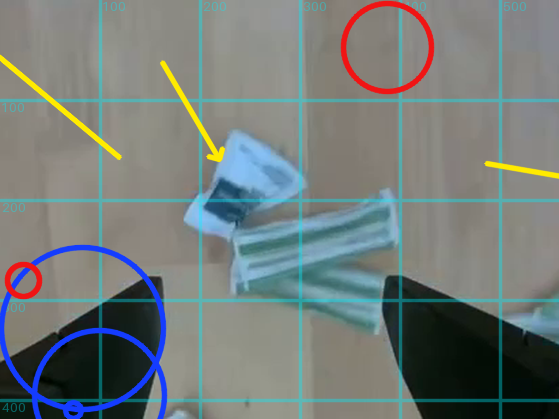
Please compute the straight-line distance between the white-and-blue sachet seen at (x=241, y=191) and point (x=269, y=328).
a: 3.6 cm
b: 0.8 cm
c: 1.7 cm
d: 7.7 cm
d: 7.7 cm
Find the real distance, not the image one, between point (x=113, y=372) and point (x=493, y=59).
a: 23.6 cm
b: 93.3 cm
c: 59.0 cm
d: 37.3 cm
a: 23.6 cm
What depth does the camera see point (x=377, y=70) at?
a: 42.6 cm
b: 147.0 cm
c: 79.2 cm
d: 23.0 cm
d: 23.0 cm
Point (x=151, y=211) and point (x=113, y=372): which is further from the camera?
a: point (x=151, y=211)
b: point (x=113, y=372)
a: point (x=151, y=211)
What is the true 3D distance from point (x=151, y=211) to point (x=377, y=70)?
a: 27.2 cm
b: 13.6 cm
b: 13.6 cm
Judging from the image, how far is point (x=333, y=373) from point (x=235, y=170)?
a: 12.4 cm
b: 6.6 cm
a: 12.4 cm
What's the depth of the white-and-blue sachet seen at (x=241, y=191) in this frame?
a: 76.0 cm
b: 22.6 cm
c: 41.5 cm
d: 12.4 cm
b: 22.6 cm
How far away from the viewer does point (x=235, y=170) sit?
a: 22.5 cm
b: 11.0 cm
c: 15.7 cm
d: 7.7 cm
a: 22.5 cm
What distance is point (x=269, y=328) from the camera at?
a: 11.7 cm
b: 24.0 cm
b: 24.0 cm
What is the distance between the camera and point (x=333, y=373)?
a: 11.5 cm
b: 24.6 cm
b: 24.6 cm
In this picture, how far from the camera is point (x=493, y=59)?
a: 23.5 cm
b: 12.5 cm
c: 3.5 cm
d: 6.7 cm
a: 23.5 cm
